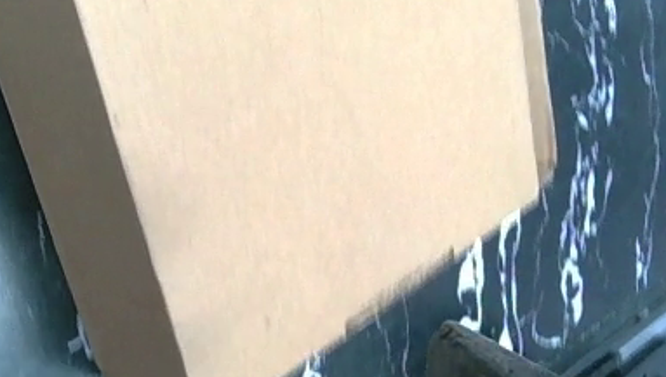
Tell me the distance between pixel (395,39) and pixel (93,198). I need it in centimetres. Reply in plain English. A straight line from pixel (395,39) to pixel (93,198) would be 11.0 centimetres long.
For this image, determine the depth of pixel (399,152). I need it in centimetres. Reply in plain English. Pixel (399,152) appears at a camera distance of 25.6 centimetres.
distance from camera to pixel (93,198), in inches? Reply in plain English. Looking through the camera, pixel (93,198) is about 7.8 inches away.
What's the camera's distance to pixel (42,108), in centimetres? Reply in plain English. The estimated depth of pixel (42,108) from the camera is 20.0 centimetres.
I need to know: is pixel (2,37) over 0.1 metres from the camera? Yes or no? yes
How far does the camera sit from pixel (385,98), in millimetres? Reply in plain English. Pixel (385,98) sits 249 millimetres from the camera.
